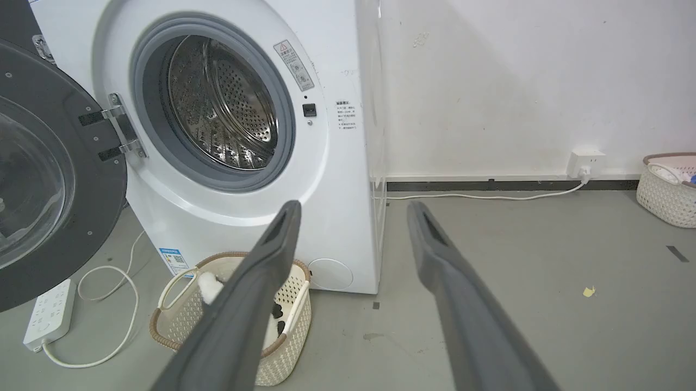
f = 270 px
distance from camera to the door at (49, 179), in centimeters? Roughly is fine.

46

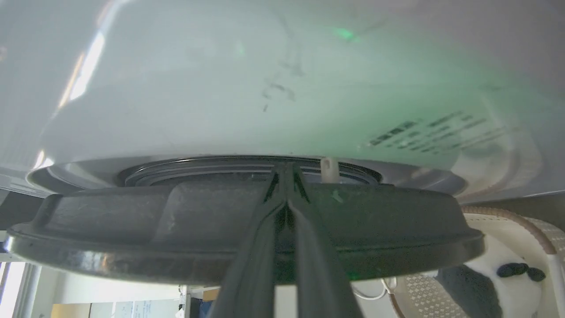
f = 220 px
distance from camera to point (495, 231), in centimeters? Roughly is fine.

35

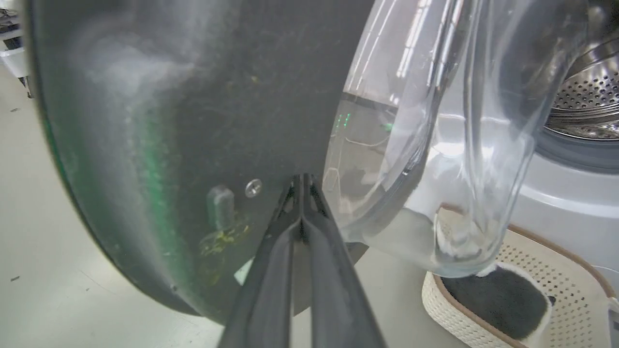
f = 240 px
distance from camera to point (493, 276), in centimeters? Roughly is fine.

44

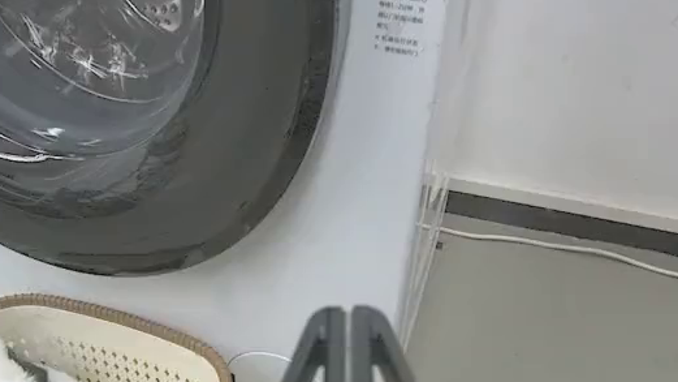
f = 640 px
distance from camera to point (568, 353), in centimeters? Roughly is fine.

83

